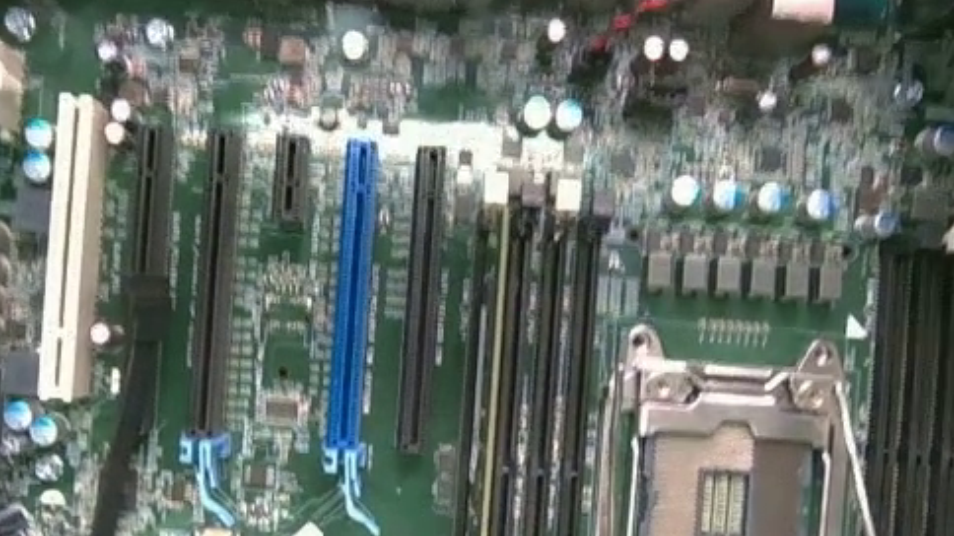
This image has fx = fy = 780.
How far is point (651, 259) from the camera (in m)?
0.23
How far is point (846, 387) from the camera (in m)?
0.23
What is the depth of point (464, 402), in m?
0.23
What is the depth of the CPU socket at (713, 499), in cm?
24.1
